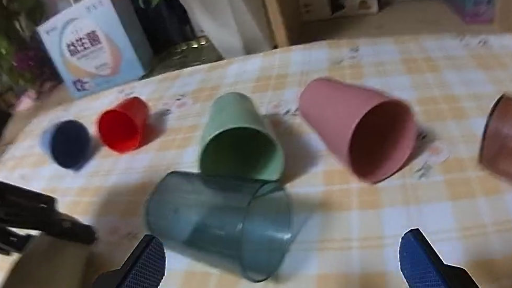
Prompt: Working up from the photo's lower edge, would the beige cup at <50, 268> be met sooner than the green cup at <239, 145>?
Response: yes

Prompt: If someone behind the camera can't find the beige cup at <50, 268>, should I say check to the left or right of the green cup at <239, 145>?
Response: left

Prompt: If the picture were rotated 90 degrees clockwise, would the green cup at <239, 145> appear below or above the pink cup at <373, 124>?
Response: above

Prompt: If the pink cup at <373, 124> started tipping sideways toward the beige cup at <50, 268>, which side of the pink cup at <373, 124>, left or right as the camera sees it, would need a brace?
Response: left

